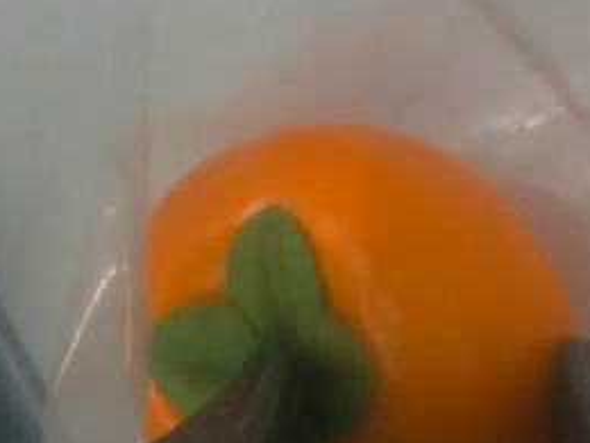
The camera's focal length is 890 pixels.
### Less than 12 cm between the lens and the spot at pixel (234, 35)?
no

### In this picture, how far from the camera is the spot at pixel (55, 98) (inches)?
Around 11 in.

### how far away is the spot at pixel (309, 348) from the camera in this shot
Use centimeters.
Its depth is about 12 cm.

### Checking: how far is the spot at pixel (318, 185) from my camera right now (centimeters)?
Roughly 13 cm from the viewpoint.

